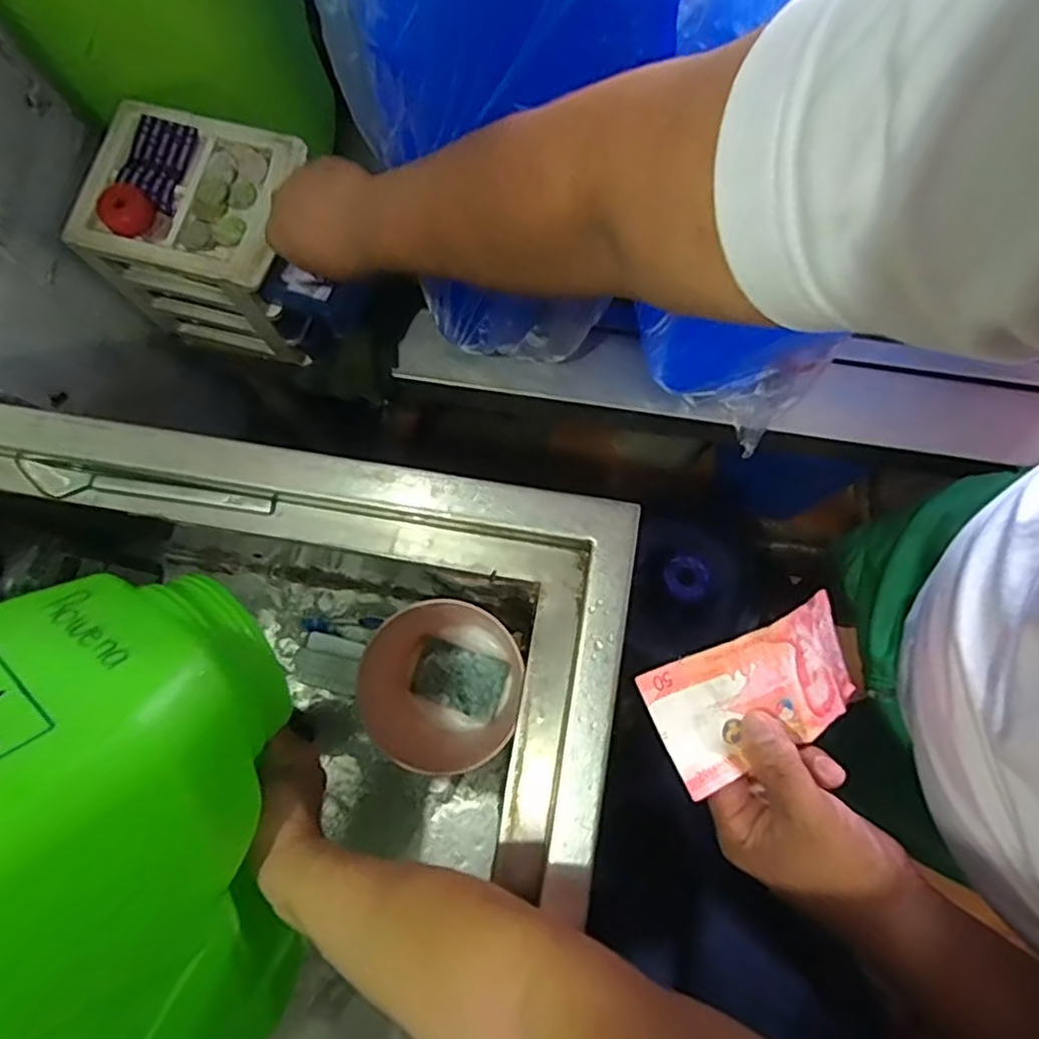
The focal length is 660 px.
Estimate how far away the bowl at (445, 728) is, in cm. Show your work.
Edge pixels: (437, 599), (437, 777)
Real size ≈ 18.4 cm
Apparent size = 777 − 599 = 178 px
Depth = focal length × real size ÷ apparent size = 660 × 18.4 ÷ 178 = 68.2 cm
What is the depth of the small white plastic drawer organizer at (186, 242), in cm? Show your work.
Edge pixels: (184, 111), (186, 340)
Real size ≈ 20.2 cm
Apparent size = √((186 − 184)² + (340 − 111)²) = 229 px
Depth = focal length × real size ÷ apparent size = 660 × 20.2 ÷ 229 = 58.2 cm
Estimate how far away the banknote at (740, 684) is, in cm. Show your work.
Edge pixels: (661, 742), (843, 657)
Real size ≈ 11.2 cm
Apparent size = √((843 − 661)² + (742 − 657)²) = 201 px
Depth = focal length × real size ÷ apparent size = 660 × 11.2 ÷ 201 = 36.8 cm
